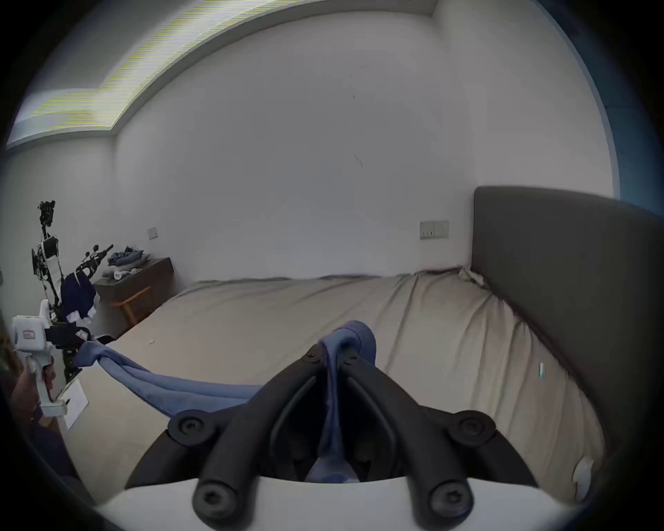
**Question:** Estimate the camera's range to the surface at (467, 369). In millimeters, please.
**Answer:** 413 millimeters.

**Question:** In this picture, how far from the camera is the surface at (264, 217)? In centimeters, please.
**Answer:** 112 centimeters from the camera.

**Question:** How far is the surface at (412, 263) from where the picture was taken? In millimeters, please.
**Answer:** 1094 millimeters, roughly.

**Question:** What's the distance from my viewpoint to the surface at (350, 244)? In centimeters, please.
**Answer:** Roughly 111 centimeters.

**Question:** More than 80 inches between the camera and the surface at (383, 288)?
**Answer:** no

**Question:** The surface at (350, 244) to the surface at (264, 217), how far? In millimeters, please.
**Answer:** 541 millimeters

